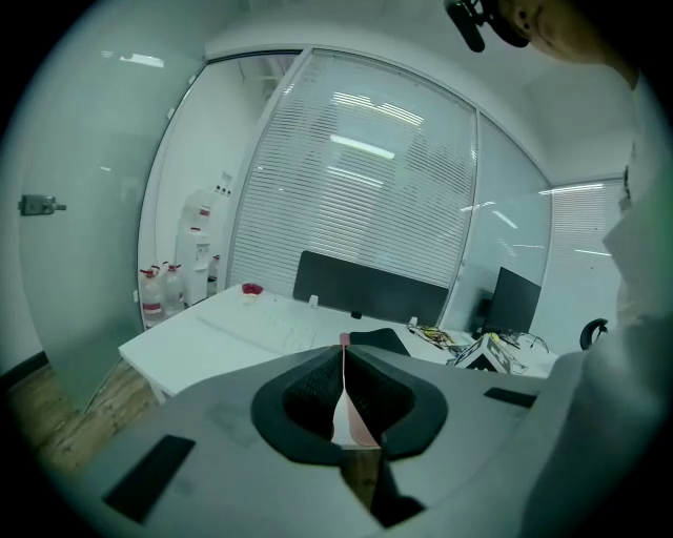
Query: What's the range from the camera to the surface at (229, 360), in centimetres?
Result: 29.3 cm.
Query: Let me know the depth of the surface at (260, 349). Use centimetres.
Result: 36.5 cm.
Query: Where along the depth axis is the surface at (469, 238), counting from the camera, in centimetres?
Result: 75.3 cm.
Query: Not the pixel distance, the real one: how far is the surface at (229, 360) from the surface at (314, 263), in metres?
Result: 0.492 m.
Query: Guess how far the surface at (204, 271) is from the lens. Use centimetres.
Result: 154.3 cm.
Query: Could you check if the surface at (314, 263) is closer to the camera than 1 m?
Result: Yes.
